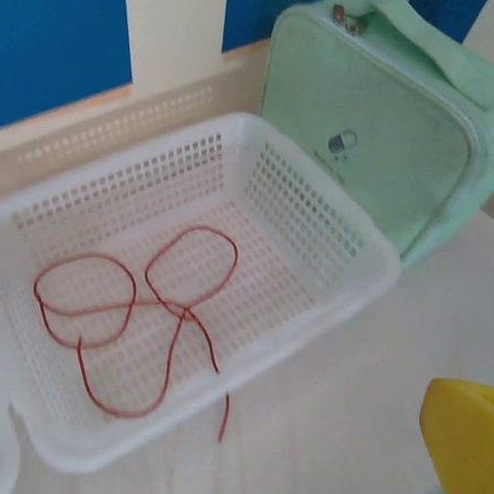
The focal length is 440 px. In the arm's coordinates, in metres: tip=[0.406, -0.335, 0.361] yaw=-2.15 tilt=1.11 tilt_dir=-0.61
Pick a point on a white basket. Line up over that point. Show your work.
White basket: pixel (317, 260)
Going straight down, the gripper lands: below the image
Error right in the image ≈ 0.147 m
Error up in the image ≈ 0.249 m
Image right, in the arm's axes = (cos(yaw), sin(yaw)) = (cos(-2.15), sin(-2.15)) = (-0.547, -0.837)
Image up, in the arm's axes = (-sin(yaw), cos(yaw)) = (0.837, -0.547)
Move = error right * image right + error up * image up = 0.147 * (-0.547, -0.837) + 0.249 * (0.837, -0.547) = (0.128, -0.259) m
Goal = tip + move = (0.406, -0.335) + (0.128, -0.259) = (0.534, -0.594) m
Length of the move = sqrt(0.128^2 + (-0.259)^2) = 0.289 m
Lined up to begin with (within 0.02 m)? 0.289 >= 0.02, so no
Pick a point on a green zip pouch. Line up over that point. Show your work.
Green zip pouch: pixel (413, 120)
Going straight down, the gripper lands: below the image
Error right in the image ≈ 0.192 m
Error up in the image ≈ 0.278 m
Image right, in the arm's axes = (cos(yaw), sin(yaw)) = (cos(-2.15), sin(-2.15)) = (-0.547, -0.837)
Image up, in the arm's axes = (-sin(yaw), cos(yaw)) = (0.837, -0.547)
Move = error right * image right + error up * image up = 0.192 * (-0.547, -0.837) + 0.278 * (0.837, -0.547) = (0.128, -0.313) m
Goal = tip + move = (0.406, -0.335) + (0.128, -0.313) = (0.534, -0.648) m
Length of the move = sqrt(0.128^2 + (-0.313)^2) = 0.338 m
Lined up to begin with (within 0.02 m)? 0.338 >= 0.02, so no
